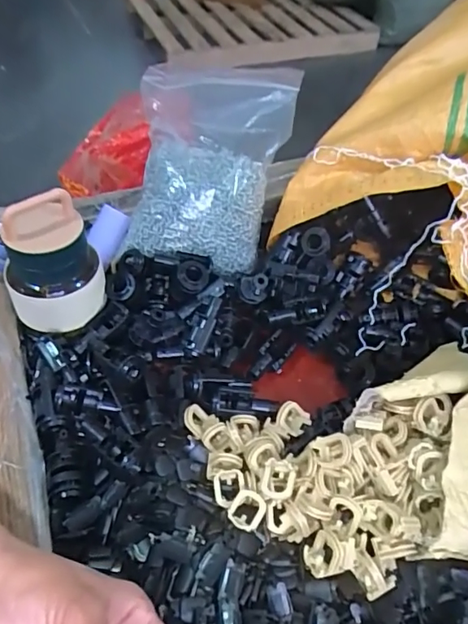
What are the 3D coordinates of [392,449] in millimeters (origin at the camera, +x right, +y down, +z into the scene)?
(109, 95, 342)

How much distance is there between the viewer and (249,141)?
0.488m

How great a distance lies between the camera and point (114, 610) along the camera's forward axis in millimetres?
243

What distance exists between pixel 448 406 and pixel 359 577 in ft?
0.425

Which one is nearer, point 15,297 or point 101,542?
point 101,542

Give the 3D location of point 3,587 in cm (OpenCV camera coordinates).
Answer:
(-10.9, 13.0, 23.3)

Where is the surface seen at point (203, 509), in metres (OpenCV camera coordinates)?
(-0.021, 0.136, 0.340)

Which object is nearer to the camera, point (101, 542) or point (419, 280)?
point (101, 542)

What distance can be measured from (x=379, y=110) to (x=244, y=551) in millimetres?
416

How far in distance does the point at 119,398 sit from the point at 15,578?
0.521 feet

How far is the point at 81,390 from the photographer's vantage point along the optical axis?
0.380 meters

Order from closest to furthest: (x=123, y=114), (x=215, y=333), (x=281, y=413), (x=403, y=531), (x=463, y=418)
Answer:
(x=403, y=531)
(x=463, y=418)
(x=281, y=413)
(x=215, y=333)
(x=123, y=114)

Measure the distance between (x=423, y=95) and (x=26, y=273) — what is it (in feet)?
1.250

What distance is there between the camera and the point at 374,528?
322mm

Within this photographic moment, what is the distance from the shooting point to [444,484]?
0.318 metres

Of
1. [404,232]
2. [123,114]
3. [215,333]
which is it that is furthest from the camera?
[123,114]

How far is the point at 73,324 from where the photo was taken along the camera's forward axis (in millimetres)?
417

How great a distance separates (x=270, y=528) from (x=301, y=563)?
31 millimetres

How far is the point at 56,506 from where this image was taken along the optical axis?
0.331 meters

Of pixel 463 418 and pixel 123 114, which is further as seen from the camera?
pixel 123 114

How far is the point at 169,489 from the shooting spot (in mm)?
348

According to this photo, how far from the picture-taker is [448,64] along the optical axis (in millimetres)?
470

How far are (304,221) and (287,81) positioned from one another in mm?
159
